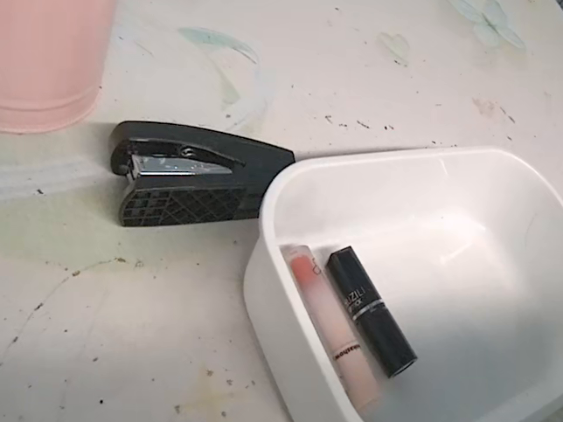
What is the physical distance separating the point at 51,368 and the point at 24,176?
9.6 centimetres

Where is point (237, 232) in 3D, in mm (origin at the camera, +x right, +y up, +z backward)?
(-22, -13, -356)

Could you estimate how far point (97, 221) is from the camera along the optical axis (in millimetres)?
327

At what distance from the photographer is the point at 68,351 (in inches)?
11.28

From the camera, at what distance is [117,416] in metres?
0.277

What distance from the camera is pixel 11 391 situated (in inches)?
10.63

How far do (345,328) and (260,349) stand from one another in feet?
0.152

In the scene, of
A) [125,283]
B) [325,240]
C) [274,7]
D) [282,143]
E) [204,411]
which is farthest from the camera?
[274,7]

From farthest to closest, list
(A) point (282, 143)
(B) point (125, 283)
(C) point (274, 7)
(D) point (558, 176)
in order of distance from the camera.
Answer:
(D) point (558, 176) > (C) point (274, 7) > (A) point (282, 143) > (B) point (125, 283)

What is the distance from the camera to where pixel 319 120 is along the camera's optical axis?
17.41 inches

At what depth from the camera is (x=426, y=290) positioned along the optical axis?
383mm

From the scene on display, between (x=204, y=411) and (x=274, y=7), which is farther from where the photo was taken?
(x=274, y=7)

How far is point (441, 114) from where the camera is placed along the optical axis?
1.678ft

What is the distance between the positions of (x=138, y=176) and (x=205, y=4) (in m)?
0.187

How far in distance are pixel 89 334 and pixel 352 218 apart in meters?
0.164

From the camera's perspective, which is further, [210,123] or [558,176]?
[558,176]

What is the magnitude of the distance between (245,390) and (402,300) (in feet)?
0.395

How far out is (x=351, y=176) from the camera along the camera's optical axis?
0.341 metres

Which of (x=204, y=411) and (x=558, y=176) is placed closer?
(x=204, y=411)

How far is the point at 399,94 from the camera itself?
504 mm

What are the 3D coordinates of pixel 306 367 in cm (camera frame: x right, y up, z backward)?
(1.3, -6.6, -26.3)

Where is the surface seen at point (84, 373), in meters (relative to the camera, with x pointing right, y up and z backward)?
(-0.083, -0.068, -0.283)

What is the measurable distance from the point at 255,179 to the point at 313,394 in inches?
4.95
